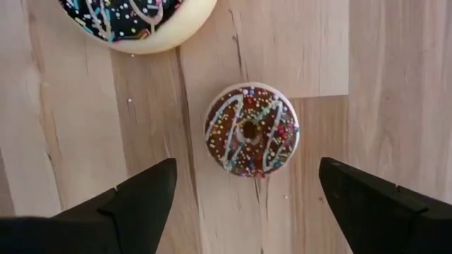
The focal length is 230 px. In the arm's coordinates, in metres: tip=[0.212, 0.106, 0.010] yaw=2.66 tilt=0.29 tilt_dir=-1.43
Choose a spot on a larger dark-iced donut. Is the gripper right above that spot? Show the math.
Larger dark-iced donut: at (138, 20)
Going straight down, the gripper lands at: (252, 167)
Offset right in the picture ~ -0.049 m
Offset up in the picture ~ 0.064 m
Picture right, in the arm's axes = (cos(yaw), sin(yaw)) = (cos(2.66), sin(2.66)) = (-0.886, 0.463)
Picture up, in the arm's axes = (-sin(yaw), cos(yaw)) = (-0.463, -0.886)
Move = offset right * picture right + offset up * picture up = -0.049 * (-0.886, 0.463) + 0.064 * (-0.463, -0.886) = (0.014, -0.079) m
Target = tip + move = (0.212, 0.106) + (0.014, -0.079) = (0.226, 0.027) m
Length of the move = sqrt(0.014**2 + (-0.079)**2) = 0.080 m
Lined up (within 0.02 m)? 0.080 >= 0.02, so no
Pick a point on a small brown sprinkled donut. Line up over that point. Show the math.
Small brown sprinkled donut: at (251, 130)
Going straight down, the gripper lands at: (252, 167)
Offset right in the picture ~ -0.001 m
Offset up in the picture ~ 0.017 m
Picture right, in the arm's axes = (cos(yaw), sin(yaw)) = (cos(2.66), sin(2.66)) = (-0.886, 0.463)
Picture up, in the arm's axes = (-sin(yaw), cos(yaw)) = (-0.463, -0.886)
Move = offset right * picture right + offset up * picture up = -0.001 * (-0.886, 0.463) + 0.017 * (-0.463, -0.886) = (-0.007, -0.016) m
Target = tip + move = (0.212, 0.106) + (-0.007, -0.016) = (0.205, 0.090) m
Length of the move = sqrt((-0.007)**2 + (-0.016)**2) = 0.017 m
Already lined up (within 0.02 m)? 0.017 < 0.02, so yes
